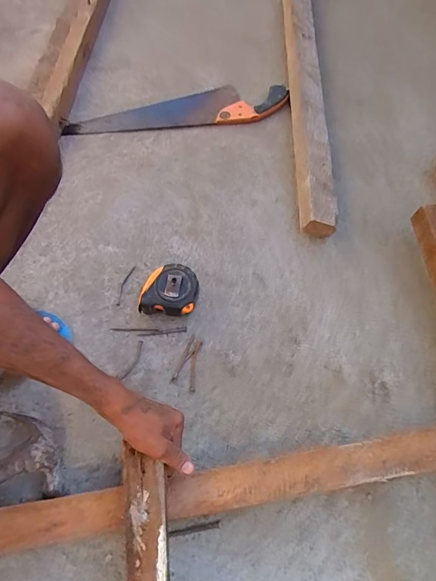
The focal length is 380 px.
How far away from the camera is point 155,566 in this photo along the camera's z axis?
0.40m

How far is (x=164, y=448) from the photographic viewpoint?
426 millimetres

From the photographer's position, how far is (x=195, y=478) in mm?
471

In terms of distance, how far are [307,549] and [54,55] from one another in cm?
103.5

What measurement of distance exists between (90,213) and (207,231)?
218 mm

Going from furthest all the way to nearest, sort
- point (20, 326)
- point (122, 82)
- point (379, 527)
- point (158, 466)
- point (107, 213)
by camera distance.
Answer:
point (122, 82), point (107, 213), point (379, 527), point (158, 466), point (20, 326)

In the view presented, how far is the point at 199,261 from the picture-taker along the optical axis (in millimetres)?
650

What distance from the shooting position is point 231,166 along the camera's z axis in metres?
0.75

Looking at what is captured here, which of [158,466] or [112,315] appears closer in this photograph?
[158,466]

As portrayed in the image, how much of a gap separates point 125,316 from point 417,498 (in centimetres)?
48.8

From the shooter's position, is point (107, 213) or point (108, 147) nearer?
point (107, 213)

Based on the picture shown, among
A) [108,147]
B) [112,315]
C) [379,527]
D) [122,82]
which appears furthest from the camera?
[122,82]

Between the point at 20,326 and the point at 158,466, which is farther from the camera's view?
the point at 158,466

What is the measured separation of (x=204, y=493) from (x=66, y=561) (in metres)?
0.19

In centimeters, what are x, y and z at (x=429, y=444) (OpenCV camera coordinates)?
(27.2, 19.8, 48.6)

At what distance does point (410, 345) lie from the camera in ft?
1.94

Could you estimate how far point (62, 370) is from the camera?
0.39m

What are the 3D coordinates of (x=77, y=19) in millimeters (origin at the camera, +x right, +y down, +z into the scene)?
(-324, -624, 871)

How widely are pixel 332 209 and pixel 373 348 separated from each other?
0.24 metres

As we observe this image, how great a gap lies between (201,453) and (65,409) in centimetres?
20.6

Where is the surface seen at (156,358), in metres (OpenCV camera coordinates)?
(-0.094, 0.105, 0.579)

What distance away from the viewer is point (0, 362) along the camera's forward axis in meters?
0.36

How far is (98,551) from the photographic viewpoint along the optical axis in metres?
0.47
